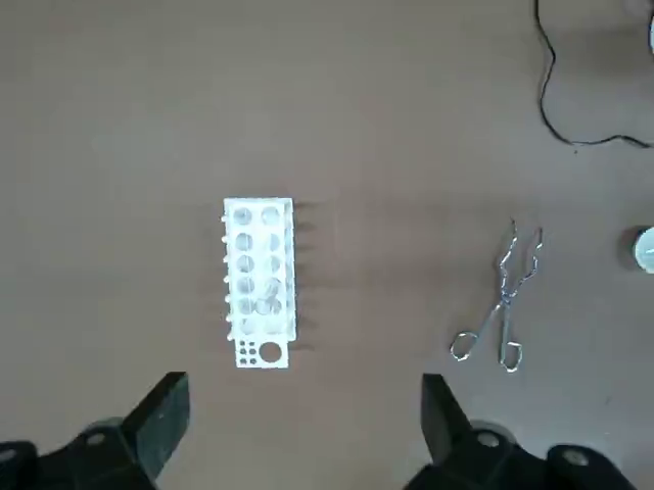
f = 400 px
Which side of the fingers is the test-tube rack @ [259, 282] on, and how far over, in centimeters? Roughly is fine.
That's 9 centimeters left.
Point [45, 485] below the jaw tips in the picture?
Yes.
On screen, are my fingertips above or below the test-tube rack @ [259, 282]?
In the picture, the fingertips are below the test-tube rack @ [259, 282].
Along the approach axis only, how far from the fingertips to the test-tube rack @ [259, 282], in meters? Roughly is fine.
Approx. 0.35 meters.
